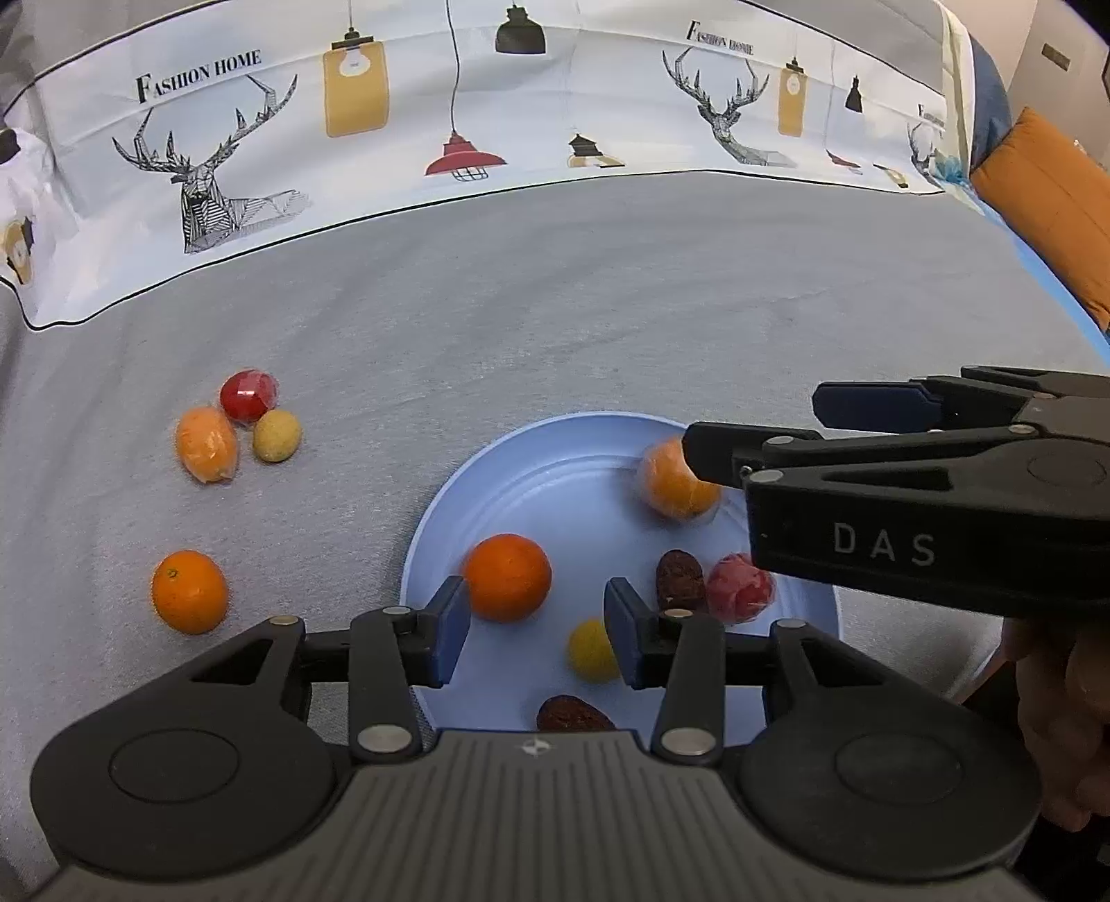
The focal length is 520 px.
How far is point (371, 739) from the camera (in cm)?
6.0
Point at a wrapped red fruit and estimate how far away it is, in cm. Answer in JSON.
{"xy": [249, 395], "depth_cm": 25.0}
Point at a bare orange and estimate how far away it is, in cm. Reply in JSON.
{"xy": [190, 591], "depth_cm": 18.2}
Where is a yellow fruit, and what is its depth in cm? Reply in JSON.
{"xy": [277, 435], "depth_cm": 24.2}
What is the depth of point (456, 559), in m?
0.224
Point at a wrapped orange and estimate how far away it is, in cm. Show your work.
Location: (669, 482)
Endpoints: (648, 449), (699, 515)
Span in the image = √((699 − 648)² + (515 − 449)²) = 83 px
Actual span ≈ 4.1 cm
Depth = focal length × actual span / span in the image = 520 × 4.1 / 83 = 25.7 cm
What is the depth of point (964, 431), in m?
0.088
